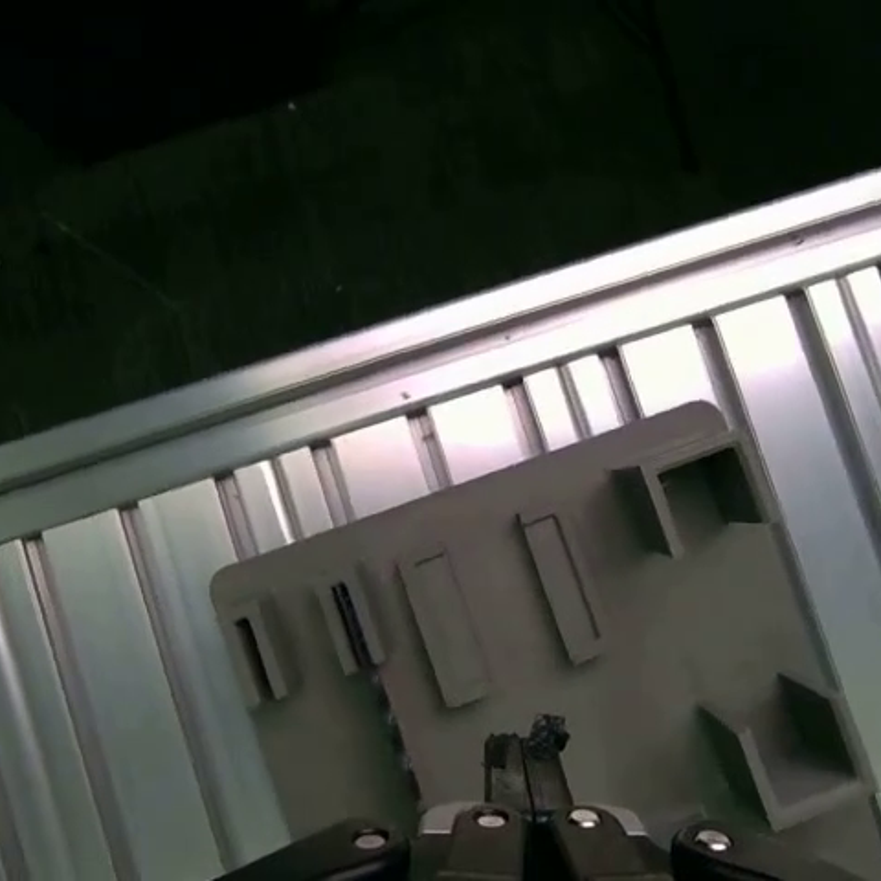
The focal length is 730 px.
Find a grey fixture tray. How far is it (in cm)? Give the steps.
Pixel: (604, 582)
Endpoints: (286, 818), (811, 632)
Span in pixels = sqrt((811 - 286)^2 + (818 - 632)^2) = 557 px
Actual span ≈ 21.1 cm
Depth = focal length * actual span / span in pixels = 730 * 21.1 / 557 = 27.7 cm
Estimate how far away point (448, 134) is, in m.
1.11
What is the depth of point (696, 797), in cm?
27.1
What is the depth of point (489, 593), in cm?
27.3
